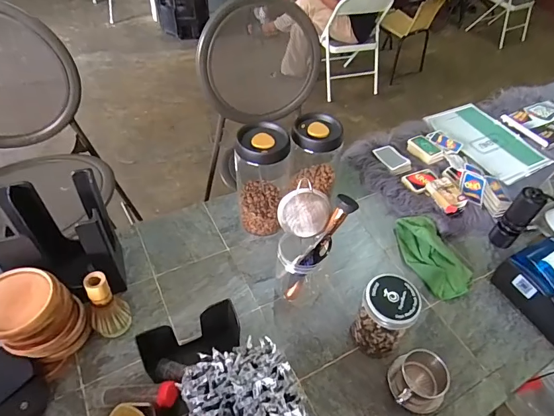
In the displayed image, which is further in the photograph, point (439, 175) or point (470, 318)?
point (439, 175)

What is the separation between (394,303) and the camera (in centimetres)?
58.3

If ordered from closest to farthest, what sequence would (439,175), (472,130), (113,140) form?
(439,175) < (472,130) < (113,140)

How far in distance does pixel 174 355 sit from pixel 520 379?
23.20 inches

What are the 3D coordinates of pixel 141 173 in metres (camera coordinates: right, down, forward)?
(-0.829, -0.210, 2.403)

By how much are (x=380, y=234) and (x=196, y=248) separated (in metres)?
0.410

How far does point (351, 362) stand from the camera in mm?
651

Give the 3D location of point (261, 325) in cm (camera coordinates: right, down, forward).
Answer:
(-2.6, 21.2, 68.8)

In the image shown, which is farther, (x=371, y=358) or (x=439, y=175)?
(x=439, y=175)

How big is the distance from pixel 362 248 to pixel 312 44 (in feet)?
2.647

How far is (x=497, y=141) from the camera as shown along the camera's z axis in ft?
3.721

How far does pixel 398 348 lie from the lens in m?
0.663

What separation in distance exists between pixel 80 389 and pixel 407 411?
518mm

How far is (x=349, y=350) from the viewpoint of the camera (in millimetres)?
663

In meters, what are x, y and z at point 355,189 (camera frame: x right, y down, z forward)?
(0.203, -0.049, 0.968)

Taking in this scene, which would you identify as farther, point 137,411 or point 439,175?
point 439,175

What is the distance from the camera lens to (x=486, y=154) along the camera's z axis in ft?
3.541

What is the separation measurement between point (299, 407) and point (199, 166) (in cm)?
220.8

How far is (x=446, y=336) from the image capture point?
2.257ft

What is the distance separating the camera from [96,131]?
8.502 feet

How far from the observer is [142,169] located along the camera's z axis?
243.0 cm

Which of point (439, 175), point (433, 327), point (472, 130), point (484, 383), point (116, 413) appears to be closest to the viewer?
point (116, 413)

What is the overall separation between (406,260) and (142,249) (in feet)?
1.809
